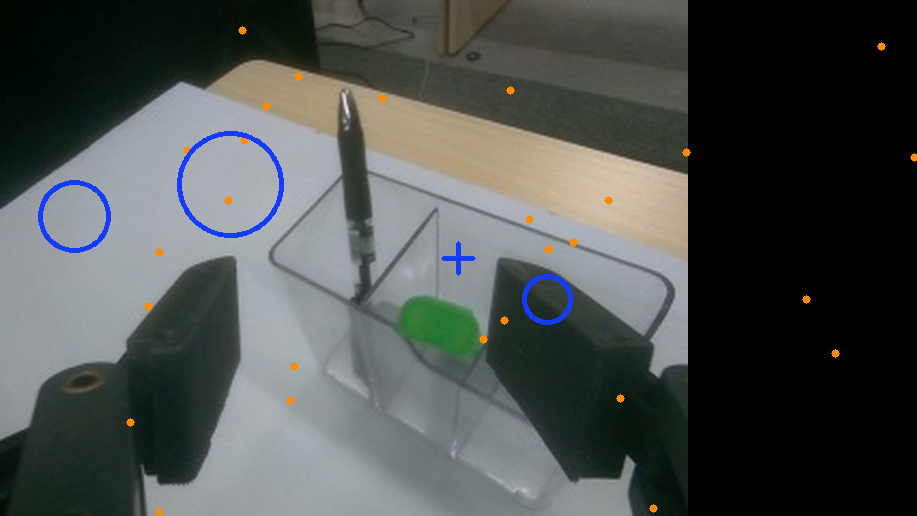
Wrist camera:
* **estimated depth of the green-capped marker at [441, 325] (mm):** 143
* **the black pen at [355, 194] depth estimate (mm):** 201
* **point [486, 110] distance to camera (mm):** 1470
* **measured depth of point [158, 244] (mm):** 348
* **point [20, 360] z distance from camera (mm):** 298
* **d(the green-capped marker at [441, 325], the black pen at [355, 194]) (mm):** 79
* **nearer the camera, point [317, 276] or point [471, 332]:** point [471, 332]
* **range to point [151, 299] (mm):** 315
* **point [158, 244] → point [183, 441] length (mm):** 305
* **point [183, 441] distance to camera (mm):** 69
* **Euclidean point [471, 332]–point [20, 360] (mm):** 301
